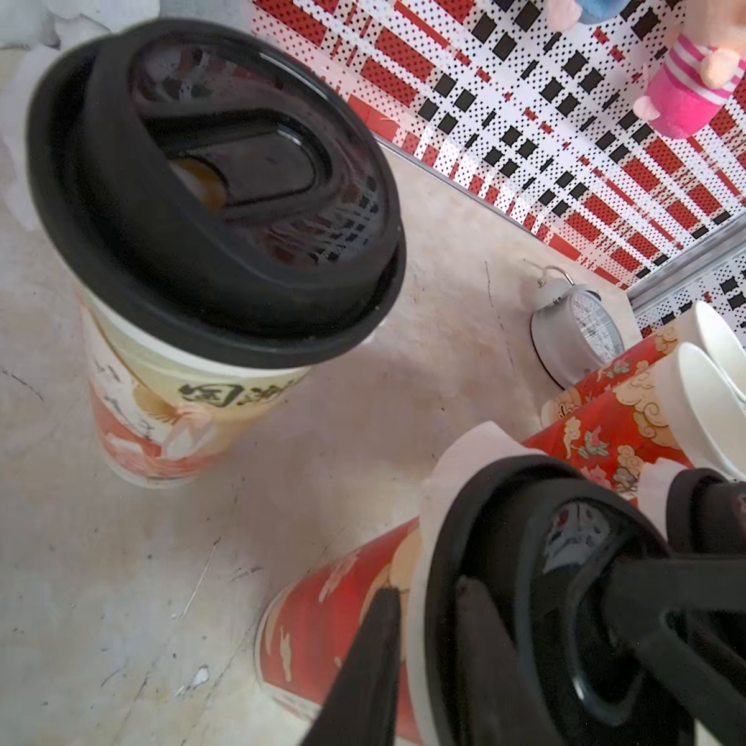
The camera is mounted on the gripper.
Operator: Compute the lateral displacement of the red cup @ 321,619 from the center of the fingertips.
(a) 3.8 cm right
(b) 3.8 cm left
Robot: (b) 3.8 cm left
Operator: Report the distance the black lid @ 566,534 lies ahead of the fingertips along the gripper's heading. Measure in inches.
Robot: 0.4 in
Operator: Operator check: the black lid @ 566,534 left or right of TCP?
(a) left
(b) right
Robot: (b) right
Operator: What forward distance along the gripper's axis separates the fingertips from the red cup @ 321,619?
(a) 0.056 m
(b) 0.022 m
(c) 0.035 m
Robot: (c) 0.035 m
